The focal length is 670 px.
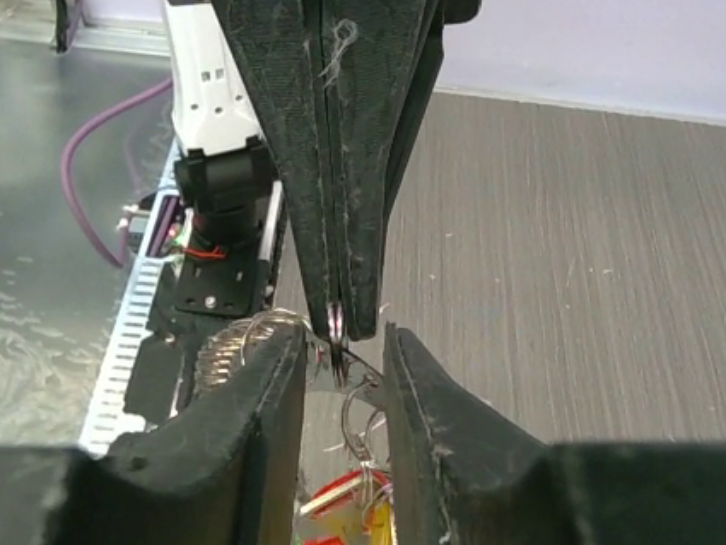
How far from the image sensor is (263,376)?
0.359 ft

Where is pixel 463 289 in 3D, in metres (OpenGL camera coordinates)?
(0.099, -0.017, -0.664)

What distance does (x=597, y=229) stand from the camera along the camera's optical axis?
28.42 inches

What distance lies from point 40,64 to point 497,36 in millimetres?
555

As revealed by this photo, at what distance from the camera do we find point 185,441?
0.083m

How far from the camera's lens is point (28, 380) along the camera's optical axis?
56.9cm

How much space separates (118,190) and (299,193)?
618mm

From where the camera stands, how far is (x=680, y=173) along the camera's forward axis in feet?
2.562

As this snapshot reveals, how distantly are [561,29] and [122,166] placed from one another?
53.8cm

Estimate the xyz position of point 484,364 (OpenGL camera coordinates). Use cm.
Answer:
(11.1, -8.4, -62.0)

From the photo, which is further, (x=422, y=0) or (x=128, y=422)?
(x=128, y=422)

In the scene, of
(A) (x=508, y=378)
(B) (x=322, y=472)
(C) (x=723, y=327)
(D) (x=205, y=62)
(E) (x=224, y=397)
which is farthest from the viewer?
(C) (x=723, y=327)

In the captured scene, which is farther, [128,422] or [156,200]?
[156,200]

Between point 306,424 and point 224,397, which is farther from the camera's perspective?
point 306,424

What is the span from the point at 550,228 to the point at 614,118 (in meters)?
0.209

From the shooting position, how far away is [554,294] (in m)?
0.669

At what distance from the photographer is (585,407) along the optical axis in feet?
1.985

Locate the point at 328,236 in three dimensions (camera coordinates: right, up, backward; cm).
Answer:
(-0.7, 0.7, -13.3)

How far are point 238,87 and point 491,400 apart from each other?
342 mm

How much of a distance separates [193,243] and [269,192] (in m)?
0.114

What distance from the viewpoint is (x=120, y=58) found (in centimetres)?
80.4

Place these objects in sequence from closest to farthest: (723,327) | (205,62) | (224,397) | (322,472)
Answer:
1. (224,397)
2. (205,62)
3. (322,472)
4. (723,327)

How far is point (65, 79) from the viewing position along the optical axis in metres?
0.774
